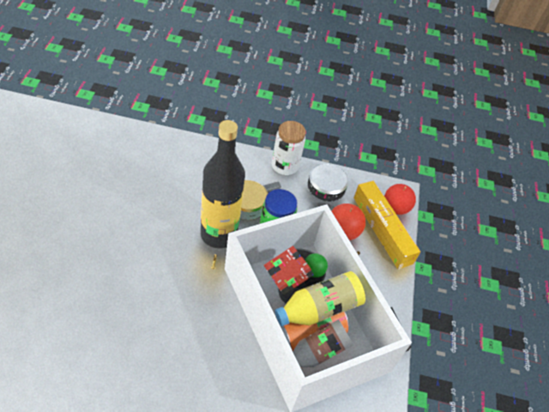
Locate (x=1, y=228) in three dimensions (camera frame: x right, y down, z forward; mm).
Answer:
(-534, 44, 1161)

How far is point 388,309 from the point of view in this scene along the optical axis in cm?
102.1

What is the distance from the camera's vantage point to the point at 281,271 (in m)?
1.043

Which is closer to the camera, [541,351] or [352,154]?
[541,351]

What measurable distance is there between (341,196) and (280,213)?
0.728 feet

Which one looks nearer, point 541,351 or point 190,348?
point 190,348

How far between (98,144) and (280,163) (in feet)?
1.330

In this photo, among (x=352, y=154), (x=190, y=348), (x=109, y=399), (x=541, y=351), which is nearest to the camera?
(x=109, y=399)

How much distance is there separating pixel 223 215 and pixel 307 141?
1.655m

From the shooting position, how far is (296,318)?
1.005m

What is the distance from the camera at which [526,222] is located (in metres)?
2.582

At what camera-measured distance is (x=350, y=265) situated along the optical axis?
1097mm

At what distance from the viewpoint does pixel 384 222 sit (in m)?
1.228

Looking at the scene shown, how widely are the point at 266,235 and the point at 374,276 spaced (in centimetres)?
24.4

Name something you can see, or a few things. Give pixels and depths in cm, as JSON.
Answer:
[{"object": "can", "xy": [328, 182], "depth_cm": 129.3}, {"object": "bottle", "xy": [322, 345], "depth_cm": 99.4}, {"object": "jar", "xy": [288, 148], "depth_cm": 126.3}, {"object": "ball", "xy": [316, 264], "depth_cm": 106.1}]

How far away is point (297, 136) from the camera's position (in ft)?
4.112

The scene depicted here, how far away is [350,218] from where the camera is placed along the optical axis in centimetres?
119.7

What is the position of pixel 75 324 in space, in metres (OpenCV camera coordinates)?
(-0.353, 0.210, 1.061)
